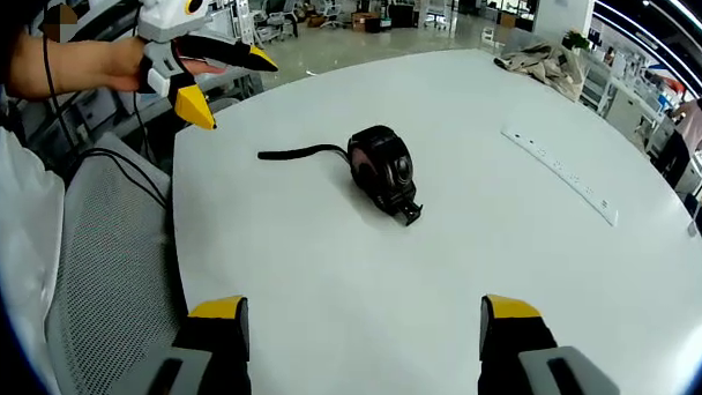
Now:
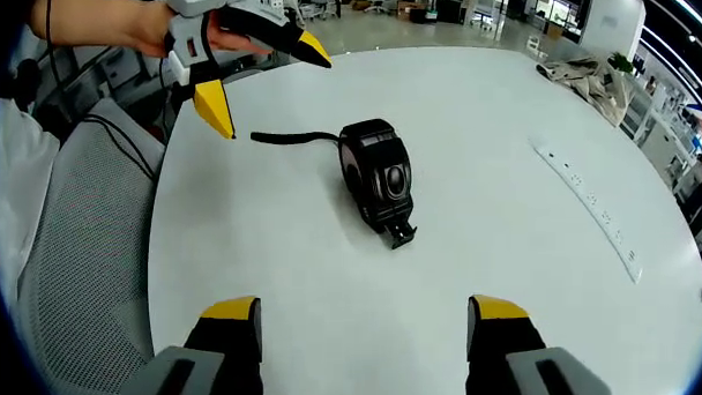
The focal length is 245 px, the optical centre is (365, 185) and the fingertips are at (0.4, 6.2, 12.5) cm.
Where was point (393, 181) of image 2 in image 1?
[401, 169]
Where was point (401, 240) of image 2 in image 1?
[411, 218]
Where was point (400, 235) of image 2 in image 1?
[410, 213]
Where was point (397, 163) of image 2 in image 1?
[402, 155]
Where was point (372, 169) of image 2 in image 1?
[384, 162]
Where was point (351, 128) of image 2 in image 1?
[360, 135]
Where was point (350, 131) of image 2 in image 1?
[360, 137]
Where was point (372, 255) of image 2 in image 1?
[391, 234]
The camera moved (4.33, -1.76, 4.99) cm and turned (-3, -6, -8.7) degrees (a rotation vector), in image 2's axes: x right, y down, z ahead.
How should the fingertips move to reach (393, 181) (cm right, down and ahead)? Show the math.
Match in image 1: (401, 169)
Lens distortion: small
Corrected for the turn = (401, 169) rotated by (3, 6, 8.7) degrees = (431, 163)
Shift in x = 431 - 393 = 38 px
Pixels from centre = 431 - 365 = 66 px
Depth = (focal length * move right - pixels from centre * move ahead) / shift = (245 * 4.33 - 66 * 4.99) / 38 = (1060.85 - 329.34) / 38 = 731.51 / 38 = 19.3 cm
Right of the camera = (x - centre x) * depth / focal length = (393 - 365) * 19.3 / 245 = 2.2 cm
Down from the camera = (y - centre y) * depth / focal length = (181 - 185) * 19.3 / 245 = -0.3 cm
From the fingertips = (right, down, depth) - fingertips = (2.2, -0.3, 19.3) - (0.4, 6.2, 12.5) = (1.8, -6.5, 6.8) cm
Between the fingers? no
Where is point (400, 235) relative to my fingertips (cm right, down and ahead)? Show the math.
Match in image 1: (410, 213)
Lens distortion: small
Corrected for the turn = (410, 213) rotated by (3, 6, 8.7) degrees = (433, 209)
Shift in x = 433 - 400 = 33 px
Pixels from centre = 433 - 365 = 68 px
Depth = (focal length * move right - pixels from centre * move ahead) / shift = (245 * 4.33 - 68 * 4.99) / 33 = (1060.85 - 339.32) / 33 = 721.53 / 33 = 21.9 cm
Right of the camera: about 3.2 cm
Down from the camera: about 4.6 cm
From the fingertips = (right, down, depth) - fingertips = (3.2, 4.6, 21.9) - (0.4, 6.2, 12.5) = (2.8, -1.6, 9.4) cm
Between the fingers? no
